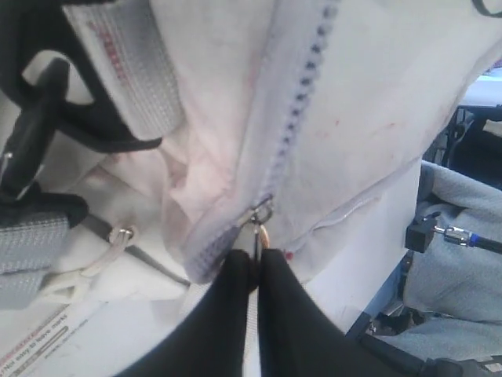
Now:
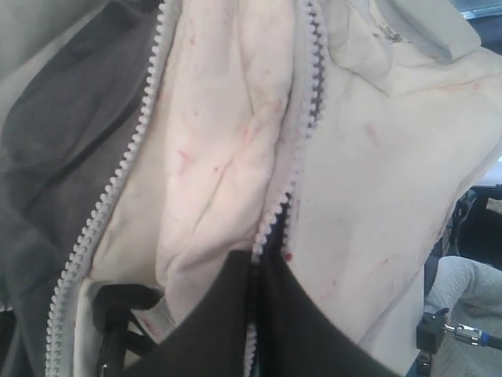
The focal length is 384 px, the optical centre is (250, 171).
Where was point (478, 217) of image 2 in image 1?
[474, 138]
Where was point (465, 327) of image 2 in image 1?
[455, 228]
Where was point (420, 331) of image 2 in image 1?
[409, 232]
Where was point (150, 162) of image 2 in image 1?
out of view
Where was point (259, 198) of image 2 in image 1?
out of view
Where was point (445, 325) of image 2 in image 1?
[436, 227]
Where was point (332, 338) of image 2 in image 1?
on the gripper
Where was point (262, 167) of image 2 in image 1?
out of view
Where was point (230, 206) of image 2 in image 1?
out of view
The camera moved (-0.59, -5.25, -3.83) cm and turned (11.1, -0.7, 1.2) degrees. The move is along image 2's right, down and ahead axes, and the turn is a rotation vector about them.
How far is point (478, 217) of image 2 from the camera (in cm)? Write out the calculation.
Match in image 1: (474, 138)
Lens distortion: small
Without the rotation = (474, 138) rotated by (-11.1, 0.7, -1.2) degrees = (481, 208)
Disparity in y = 208 - 217 = -9 px, too small to triangulate
Depth ≈ 266.1 cm
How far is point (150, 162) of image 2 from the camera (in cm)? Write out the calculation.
Match in image 1: out of view, so can't triangulate
Depth ≈ 14.5 cm
